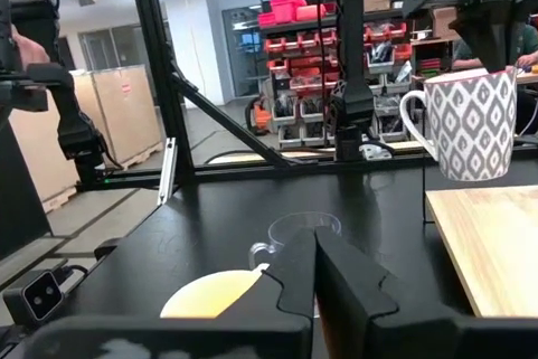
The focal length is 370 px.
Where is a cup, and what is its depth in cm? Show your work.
Location: (468, 97)
Edges: (458, 73), (458, 180)
Span in pixels = 180 - 73 = 107 px
True span: about 10.7 cm
Distance from the camera = focal length * true span / span in pixels = 370 * 10.7 / 107 = 37.0 cm
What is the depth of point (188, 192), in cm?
67.3
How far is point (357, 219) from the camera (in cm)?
49.2
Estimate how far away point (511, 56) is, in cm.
36.7
